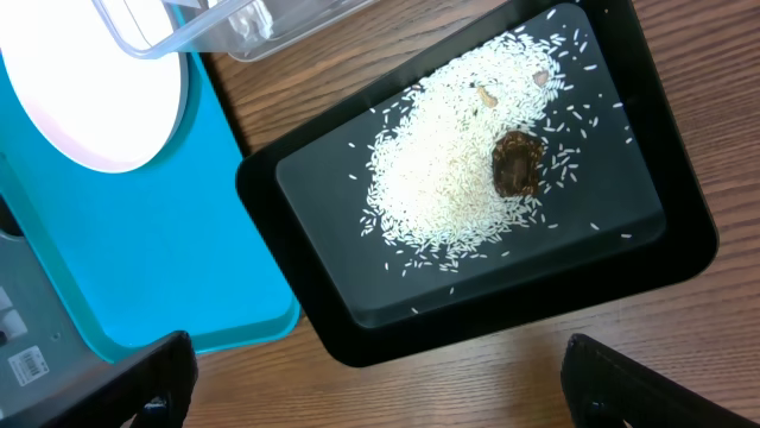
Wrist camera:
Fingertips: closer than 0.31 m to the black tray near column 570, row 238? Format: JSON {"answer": true}
